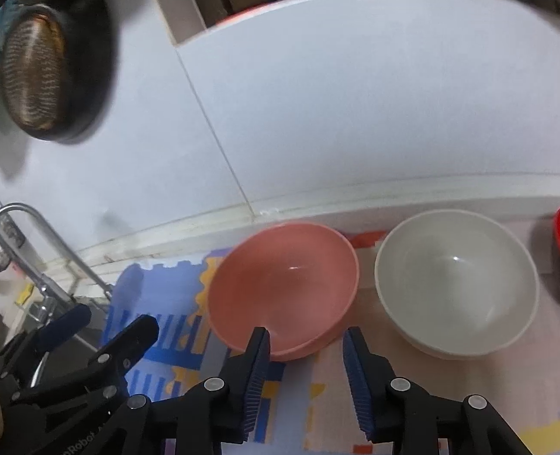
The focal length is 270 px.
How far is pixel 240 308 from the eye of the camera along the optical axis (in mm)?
235

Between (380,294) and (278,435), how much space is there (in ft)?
0.439

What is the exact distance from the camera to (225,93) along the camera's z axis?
21.3 centimetres

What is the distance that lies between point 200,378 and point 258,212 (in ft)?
0.614

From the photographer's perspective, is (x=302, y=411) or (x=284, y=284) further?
(x=284, y=284)

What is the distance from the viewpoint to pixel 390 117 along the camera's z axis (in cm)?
20.1

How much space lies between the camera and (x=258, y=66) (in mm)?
192

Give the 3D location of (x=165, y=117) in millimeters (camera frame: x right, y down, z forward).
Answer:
(-117, -113, 235)

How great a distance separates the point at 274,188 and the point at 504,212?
25.1cm

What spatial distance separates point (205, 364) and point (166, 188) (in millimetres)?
202

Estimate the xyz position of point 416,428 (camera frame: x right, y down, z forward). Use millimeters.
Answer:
(34, 51, 47)

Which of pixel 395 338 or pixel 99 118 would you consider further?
pixel 99 118

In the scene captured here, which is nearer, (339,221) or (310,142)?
(310,142)

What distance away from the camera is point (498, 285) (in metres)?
0.162

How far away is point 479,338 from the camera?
0.498 feet

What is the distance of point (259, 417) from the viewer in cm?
17.3

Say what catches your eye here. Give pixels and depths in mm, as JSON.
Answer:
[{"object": "pink bowl", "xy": [282, 286], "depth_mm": 251}]

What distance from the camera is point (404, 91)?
18.2cm
